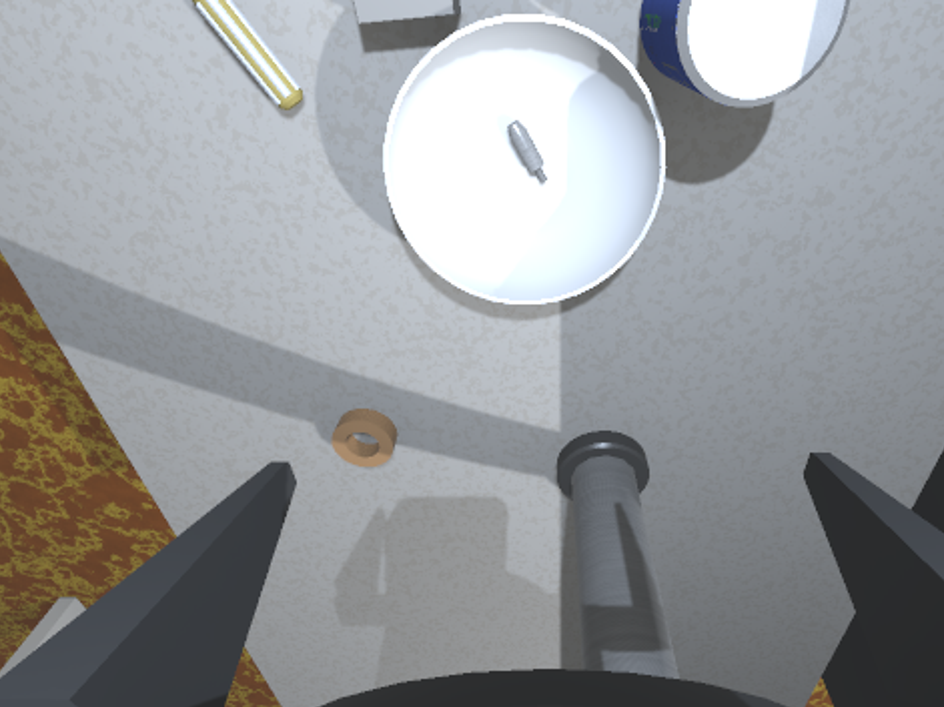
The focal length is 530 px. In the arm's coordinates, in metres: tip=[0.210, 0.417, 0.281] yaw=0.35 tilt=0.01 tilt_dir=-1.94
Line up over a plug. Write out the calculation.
Plug: at (526, 149)
Spot straight below the gripper: (539, 155)
Offset right in the picture: about -0.009 m
Offset up in the picture: about 0.005 m
Picture right, in the arm's axes = (cos(yaw), sin(yaw)) = (cos(0.35), sin(0.35)) = (0.939, 0.343)
Picture up, in the arm's axes = (-sin(yaw), cos(yaw)) = (-0.343, 0.939)
Move = offset right * picture right + offset up * picture up = -0.009 * (0.939, 0.343) + 0.005 * (-0.343, 0.939) = (-0.010, 0.002) m
Goal = tip + move = (0.210, 0.417) + (-0.010, 0.002) = (0.200, 0.419) m
Length of the move = sqrt((-0.010)^2 + 0.002^2) = 0.010 m
Already lined up (within 0.02 m)? 0.010 < 0.02, so yes
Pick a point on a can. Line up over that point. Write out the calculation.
Can: at (740, 45)
Spot straight below the gripper: (539, 155)
Offset right in the picture: about 0.091 m
Offset up in the picture: about 0.066 m
Picture right, in the arm's axes = (cos(yaw), sin(yaw)) = (cos(0.35), sin(0.35)) = (0.939, 0.343)
Picture up, in the arm's axes = (-sin(yaw), cos(yaw)) = (-0.343, 0.939)
Move = offset right * picture right + offset up * picture up = 0.091 * (0.939, 0.343) + 0.066 * (-0.343, 0.939) = (0.063, 0.093) m
Goal = tip + move = (0.210, 0.417) + (0.063, 0.093) = (0.273, 0.510) m
Length of the move = sqrt(0.063^2 + 0.093^2) = 0.112 m
Already lined up (within 0.02 m)? 0.112 >= 0.02, so no
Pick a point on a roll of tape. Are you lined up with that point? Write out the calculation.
Roll of tape: at (363, 449)
Spot straight below the gripper: (539, 155)
Offset right in the picture: about -0.177 m
Offset up in the picture: about -0.269 m
Picture right, in the arm's axes = (cos(yaw), sin(yaw)) = (cos(0.35), sin(0.35)) = (0.939, 0.343)
Picture up, in the arm's axes = (-sin(yaw), cos(yaw)) = (-0.343, 0.939)
Move = offset right * picture right + offset up * picture up = -0.177 * (0.939, 0.343) + (-0.269) * (-0.343, 0.939) = (-0.074, -0.313) m
Goal = tip + move = (0.210, 0.417) + (-0.074, -0.313) = (0.136, 0.104) m
Length of the move = sqrt((-0.074)^2 + (-0.313)^2) = 0.322 m
Lined up (within 0.02 m)? 0.322 >= 0.02, so no
